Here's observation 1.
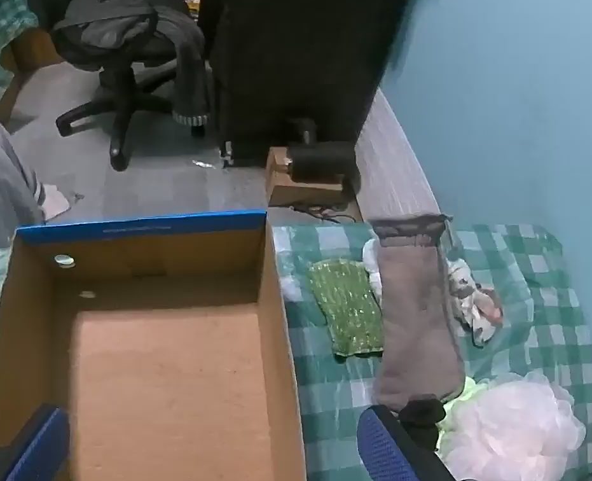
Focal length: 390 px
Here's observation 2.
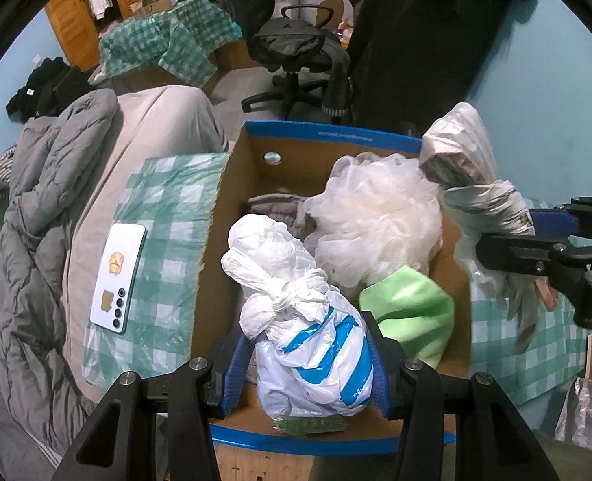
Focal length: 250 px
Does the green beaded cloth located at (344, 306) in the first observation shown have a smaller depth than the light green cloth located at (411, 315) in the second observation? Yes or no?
No
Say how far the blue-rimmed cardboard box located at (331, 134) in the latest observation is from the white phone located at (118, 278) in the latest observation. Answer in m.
0.335
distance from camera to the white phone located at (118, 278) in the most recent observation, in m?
0.287
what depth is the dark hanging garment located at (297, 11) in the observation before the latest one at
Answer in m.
0.889
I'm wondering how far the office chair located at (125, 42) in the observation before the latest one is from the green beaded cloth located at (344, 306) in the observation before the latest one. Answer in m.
0.994
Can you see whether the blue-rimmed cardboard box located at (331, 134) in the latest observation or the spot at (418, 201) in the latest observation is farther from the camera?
blue-rimmed cardboard box located at (331, 134) in the latest observation
